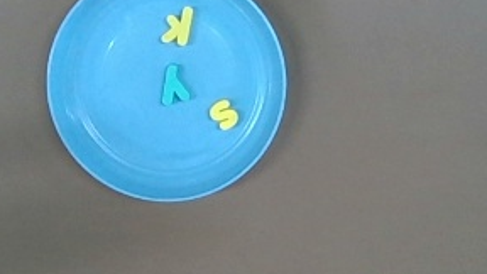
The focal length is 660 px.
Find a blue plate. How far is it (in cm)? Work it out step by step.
Location: (158, 139)
Opposite edges: (48, 82), (284, 82)
Size in the image = 284 - 48 = 236 px
Real size ≈ 19.7 cm
Distance from the camera = focal length * real size / size in the image = 660 * 19.7 / 236 = 55.1 cm
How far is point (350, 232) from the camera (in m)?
0.575
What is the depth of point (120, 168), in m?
0.560
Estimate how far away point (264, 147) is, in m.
0.546
